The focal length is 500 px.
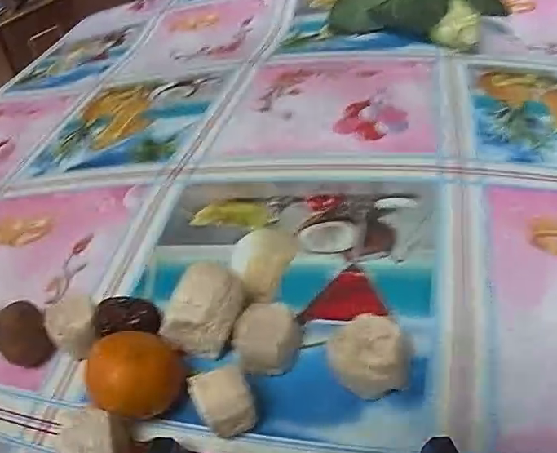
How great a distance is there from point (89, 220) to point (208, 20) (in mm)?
288

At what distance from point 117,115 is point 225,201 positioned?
159 millimetres

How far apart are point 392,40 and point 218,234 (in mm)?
235

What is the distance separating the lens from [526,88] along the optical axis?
0.283m

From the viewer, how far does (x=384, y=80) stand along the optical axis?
30.9cm

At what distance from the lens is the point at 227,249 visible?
0.692 ft

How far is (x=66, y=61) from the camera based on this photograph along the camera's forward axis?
0.482m

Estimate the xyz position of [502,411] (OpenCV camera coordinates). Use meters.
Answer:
(0.068, 0.054, 0.134)

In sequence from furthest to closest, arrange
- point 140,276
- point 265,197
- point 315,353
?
1. point 265,197
2. point 140,276
3. point 315,353

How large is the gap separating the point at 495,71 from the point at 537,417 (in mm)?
249

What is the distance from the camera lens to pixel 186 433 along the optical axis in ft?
0.488

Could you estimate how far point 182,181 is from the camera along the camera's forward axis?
0.258 m

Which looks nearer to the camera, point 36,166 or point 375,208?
point 375,208

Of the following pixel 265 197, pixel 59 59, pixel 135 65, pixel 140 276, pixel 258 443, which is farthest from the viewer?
pixel 59 59

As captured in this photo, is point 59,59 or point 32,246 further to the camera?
point 59,59

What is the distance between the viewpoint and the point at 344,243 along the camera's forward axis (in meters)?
0.200

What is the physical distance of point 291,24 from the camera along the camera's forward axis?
421 mm

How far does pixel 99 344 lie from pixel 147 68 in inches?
12.47

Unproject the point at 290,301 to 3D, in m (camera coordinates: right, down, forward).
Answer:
(0.004, 0.027, 0.183)

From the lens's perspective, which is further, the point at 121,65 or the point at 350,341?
the point at 121,65

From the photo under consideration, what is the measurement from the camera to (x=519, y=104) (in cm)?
26.7

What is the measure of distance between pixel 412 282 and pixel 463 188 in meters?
0.061

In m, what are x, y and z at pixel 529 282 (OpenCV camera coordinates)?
(0.093, 0.018, 0.169)
